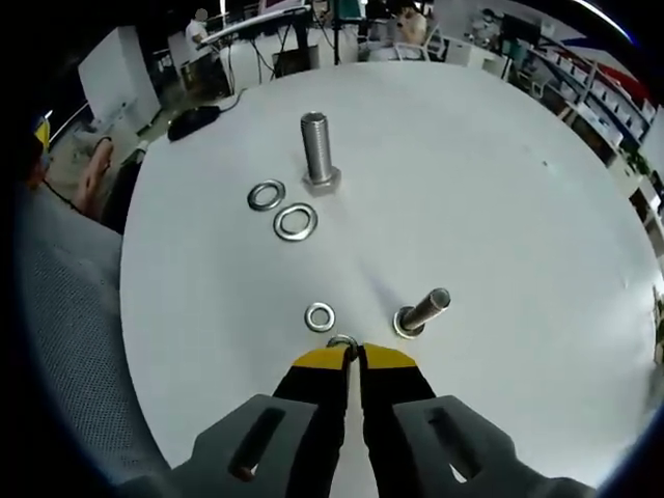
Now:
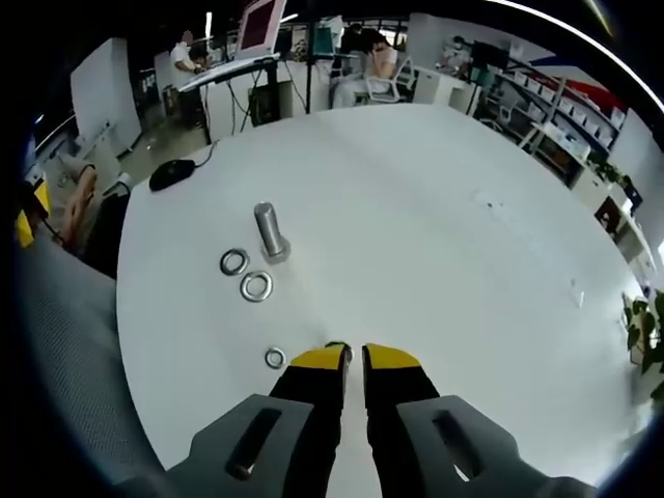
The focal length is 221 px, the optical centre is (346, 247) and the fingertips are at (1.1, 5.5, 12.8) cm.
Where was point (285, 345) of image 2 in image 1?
[333, 299]
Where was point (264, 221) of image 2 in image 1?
[312, 134]
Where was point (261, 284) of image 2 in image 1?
[302, 219]
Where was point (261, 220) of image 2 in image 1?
[309, 133]
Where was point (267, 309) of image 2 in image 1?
[308, 250]
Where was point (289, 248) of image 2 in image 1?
[340, 177]
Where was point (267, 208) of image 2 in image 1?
[318, 118]
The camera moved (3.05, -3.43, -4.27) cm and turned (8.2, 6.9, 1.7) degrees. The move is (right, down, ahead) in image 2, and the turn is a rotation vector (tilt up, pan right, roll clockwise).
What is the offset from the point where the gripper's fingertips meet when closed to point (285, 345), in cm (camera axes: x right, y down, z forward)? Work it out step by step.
Same point in image 1: (333, 299)
Lens distortion: too large to triangulate
Depth by eye ≈ 17.7 cm
Right of the camera ≈ -5.5 cm
Down from the camera ≈ 8.7 cm
Offset = (right, down, depth) - fingertips = (-5.5, 8.7, 17.7) - (1.1, 5.5, 12.8) = (-6.6, 3.2, 4.9) cm
Would closing now pinch that exact spot? no
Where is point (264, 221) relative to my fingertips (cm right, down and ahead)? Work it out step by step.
Same point in image 1: (312, 134)
Lens distortion: too large to triangulate
Depth by eye ≈ 18.7 cm
Right of the camera ≈ -7.4 cm
Down from the camera ≈ -2.4 cm
Offset = (right, down, depth) - fingertips = (-7.4, -2.4, 18.7) - (1.1, 5.5, 12.8) = (-8.5, -7.9, 5.9) cm
Would closing now pinch that exact spot? no
